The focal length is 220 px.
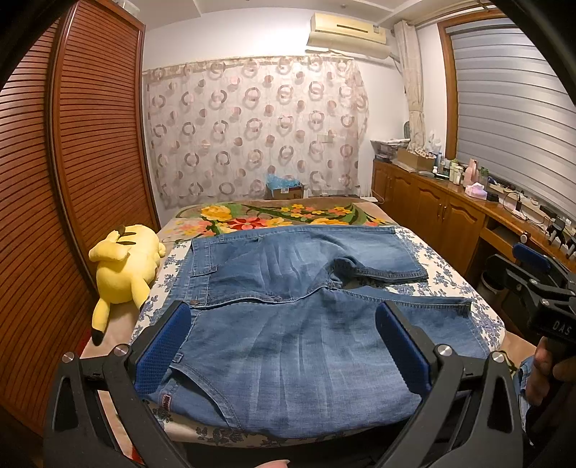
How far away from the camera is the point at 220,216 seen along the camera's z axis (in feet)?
4.323

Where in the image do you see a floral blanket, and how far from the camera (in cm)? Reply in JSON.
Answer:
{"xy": [274, 218], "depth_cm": 131.6}

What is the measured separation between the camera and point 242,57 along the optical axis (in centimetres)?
149.8

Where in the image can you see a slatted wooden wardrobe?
[54, 198]

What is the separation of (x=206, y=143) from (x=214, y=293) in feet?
6.276

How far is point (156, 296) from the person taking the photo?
0.364m

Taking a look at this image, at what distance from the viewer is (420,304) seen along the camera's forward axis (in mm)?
307

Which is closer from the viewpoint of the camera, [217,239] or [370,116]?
[217,239]

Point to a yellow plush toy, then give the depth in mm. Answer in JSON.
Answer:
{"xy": [124, 266], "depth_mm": 550}

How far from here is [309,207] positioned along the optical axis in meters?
1.456

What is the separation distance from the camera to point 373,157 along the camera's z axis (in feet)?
6.898

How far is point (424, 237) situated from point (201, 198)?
2066 millimetres

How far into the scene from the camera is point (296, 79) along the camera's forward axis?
5.473 ft

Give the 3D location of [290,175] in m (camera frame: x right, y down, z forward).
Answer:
(0.089, -0.658, 2.121)

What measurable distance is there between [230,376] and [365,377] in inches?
6.15

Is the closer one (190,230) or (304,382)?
(304,382)

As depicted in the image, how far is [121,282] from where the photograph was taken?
20.87 inches

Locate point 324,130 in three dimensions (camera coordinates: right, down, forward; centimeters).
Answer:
(40.9, -107.6, 192.6)

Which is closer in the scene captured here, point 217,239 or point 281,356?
point 281,356

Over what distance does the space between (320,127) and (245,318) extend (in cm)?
206.0
